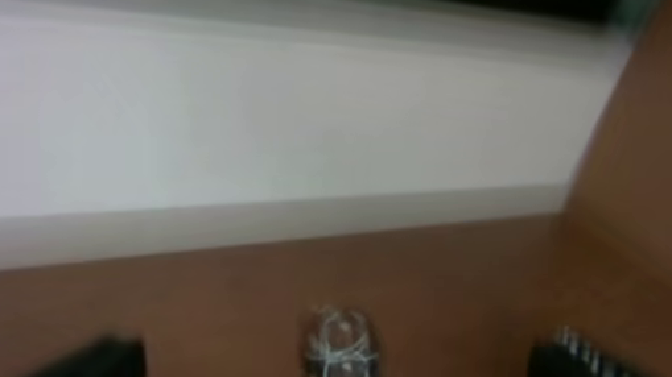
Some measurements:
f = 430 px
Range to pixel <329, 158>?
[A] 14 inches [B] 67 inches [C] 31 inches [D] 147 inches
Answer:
C
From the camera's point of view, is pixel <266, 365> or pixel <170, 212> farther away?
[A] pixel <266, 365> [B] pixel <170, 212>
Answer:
B
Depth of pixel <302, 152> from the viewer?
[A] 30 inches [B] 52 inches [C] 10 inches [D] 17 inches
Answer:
A
